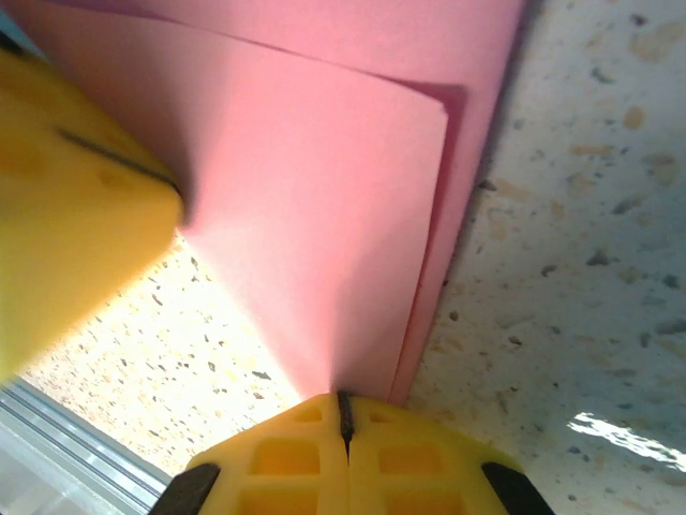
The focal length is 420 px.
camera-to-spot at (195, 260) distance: 92 mm
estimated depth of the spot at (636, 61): 41 mm
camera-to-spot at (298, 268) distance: 76 mm
